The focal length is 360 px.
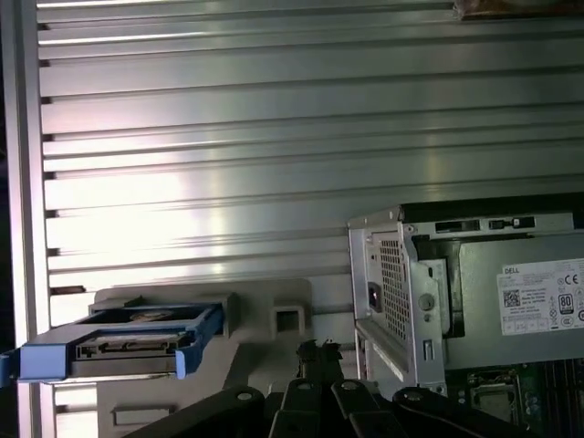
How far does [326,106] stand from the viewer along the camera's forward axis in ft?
1.249

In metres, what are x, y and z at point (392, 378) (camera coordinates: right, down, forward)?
(0.070, 0.108, 0.250)

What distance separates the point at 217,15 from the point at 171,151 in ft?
0.507

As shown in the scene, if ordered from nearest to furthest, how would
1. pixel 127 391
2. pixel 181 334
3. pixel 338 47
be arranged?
pixel 181 334 < pixel 127 391 < pixel 338 47

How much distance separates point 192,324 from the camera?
0.831 feet

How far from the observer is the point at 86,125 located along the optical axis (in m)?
0.374

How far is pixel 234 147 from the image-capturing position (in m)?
0.377

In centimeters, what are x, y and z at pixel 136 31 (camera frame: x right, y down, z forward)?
(-16.5, -20.4, 38.0)

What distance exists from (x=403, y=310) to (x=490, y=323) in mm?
57

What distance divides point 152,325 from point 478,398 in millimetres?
320

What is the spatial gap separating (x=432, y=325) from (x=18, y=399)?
0.406 metres

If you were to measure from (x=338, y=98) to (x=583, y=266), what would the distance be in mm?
262

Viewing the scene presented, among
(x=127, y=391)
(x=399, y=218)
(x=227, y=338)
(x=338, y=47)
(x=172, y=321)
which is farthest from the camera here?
(x=338, y=47)

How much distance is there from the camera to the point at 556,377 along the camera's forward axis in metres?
0.358

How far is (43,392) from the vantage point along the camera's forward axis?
0.362m

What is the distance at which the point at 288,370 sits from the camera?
0.362 m

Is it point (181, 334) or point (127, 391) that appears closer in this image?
point (181, 334)

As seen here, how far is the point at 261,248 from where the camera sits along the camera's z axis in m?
0.374

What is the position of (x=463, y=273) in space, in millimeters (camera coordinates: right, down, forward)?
(104, 30, 219)

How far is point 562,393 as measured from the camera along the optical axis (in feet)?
1.174

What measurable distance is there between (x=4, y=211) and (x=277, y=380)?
1.111ft

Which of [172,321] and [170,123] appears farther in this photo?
[170,123]
